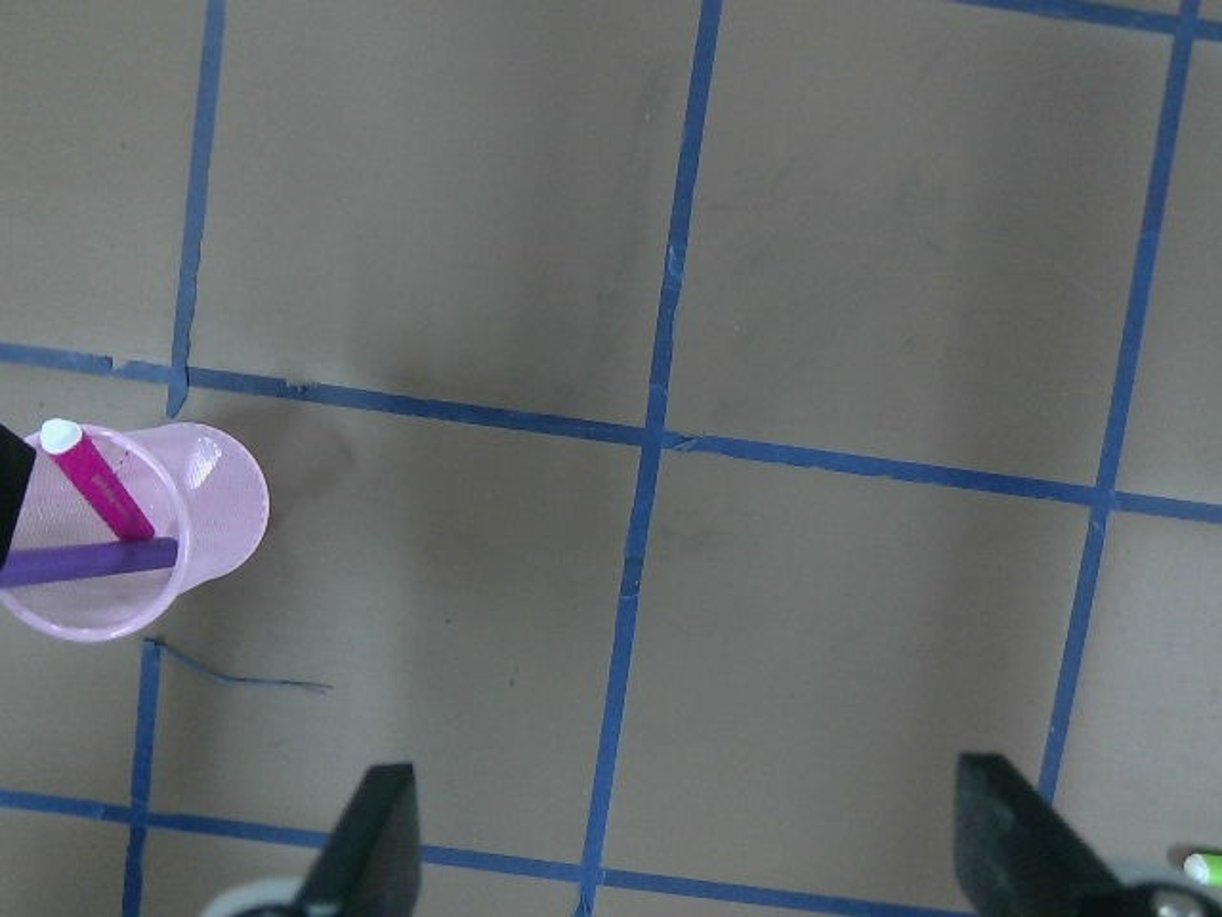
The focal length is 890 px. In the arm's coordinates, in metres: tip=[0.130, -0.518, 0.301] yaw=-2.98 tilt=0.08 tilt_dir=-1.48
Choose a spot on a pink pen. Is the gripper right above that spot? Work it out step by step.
Pink pen: pixel (65, 440)
Where the gripper would land: (637, 552)
Gap right in the picture ~ -0.225 m
Gap up in the picture ~ 0.065 m
Picture right, in the arm's axes = (cos(yaw), sin(yaw)) = (cos(-2.98), sin(-2.98)) = (-0.987, -0.161)
Picture up, in the arm's axes = (-sin(yaw), cos(yaw)) = (0.161, -0.987)
Move = gap right * picture right + gap up * picture up = -0.225 * (-0.987, -0.161) + 0.065 * (0.161, -0.987) = (0.233, -0.028) m
New position = tip + move = (0.130, -0.518) + (0.233, -0.028) = (0.363, -0.546) m
Distance to move = sqrt(0.233**2 + (-0.028)**2) = 0.235 m
Lined up (within 0.02 m)? 0.235 >= 0.02, so no
